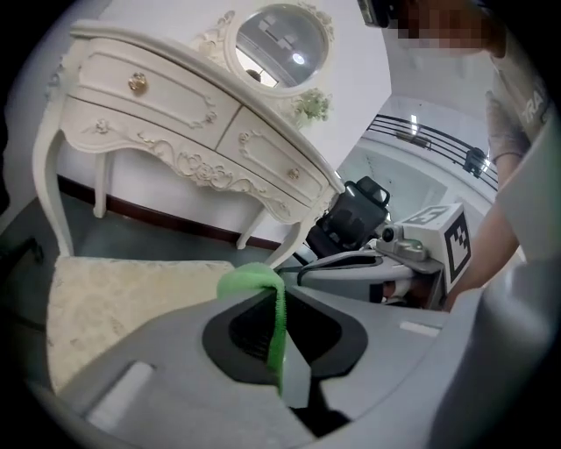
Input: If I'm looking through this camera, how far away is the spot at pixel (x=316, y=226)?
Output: 120.8 centimeters.
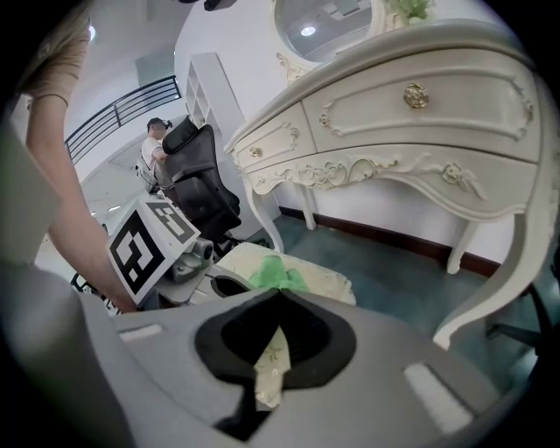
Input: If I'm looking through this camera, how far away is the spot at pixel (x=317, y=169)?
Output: 29.1 centimeters.
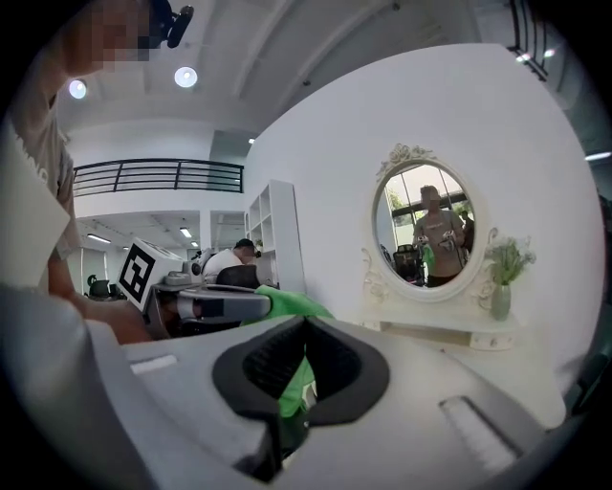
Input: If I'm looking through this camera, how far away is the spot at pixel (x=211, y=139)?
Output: 294.5 centimeters.
